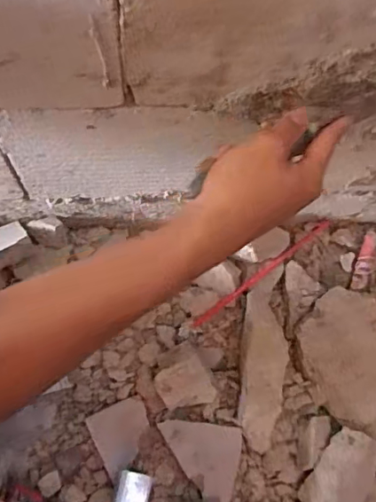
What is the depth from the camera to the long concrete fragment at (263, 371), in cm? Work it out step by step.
Opposite edges: (266, 293), (259, 453)
True span parallel to the image plane ≈ 21.8 cm
Apparent span = √((266 - 259)² + (453 - 293)²) = 160 px
Focal length ≈ 520 px
Distance from the camera = focal length · true span / apparent span = 520 · 21.8 / 160 = 70.8 cm
